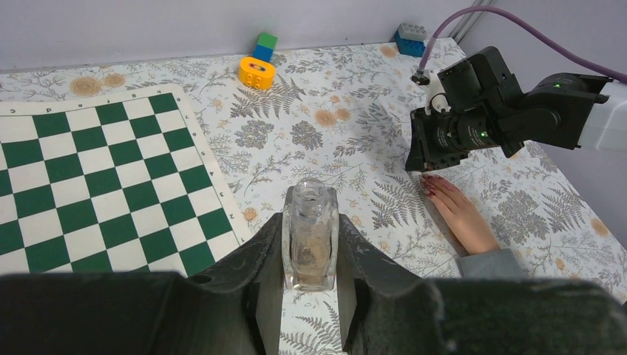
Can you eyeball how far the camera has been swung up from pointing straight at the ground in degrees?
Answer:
34 degrees
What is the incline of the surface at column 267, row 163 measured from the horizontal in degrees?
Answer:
0 degrees
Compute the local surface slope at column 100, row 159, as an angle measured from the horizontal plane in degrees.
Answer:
0 degrees
